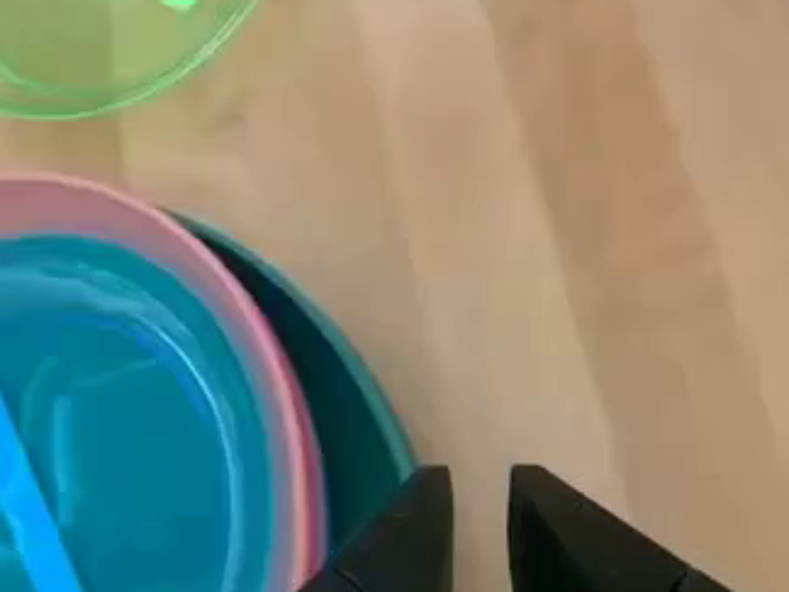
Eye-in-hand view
The translucent cyan plate seen at x=10, y=507 lies roughly 0.163 metres from the fingertips.
